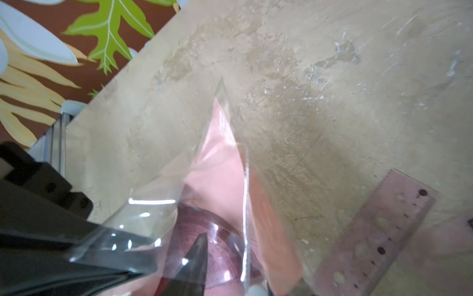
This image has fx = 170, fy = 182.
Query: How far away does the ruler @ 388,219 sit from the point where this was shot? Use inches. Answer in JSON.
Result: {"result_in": 4.9}
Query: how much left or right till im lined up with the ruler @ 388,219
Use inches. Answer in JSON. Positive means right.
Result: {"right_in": 4.5}
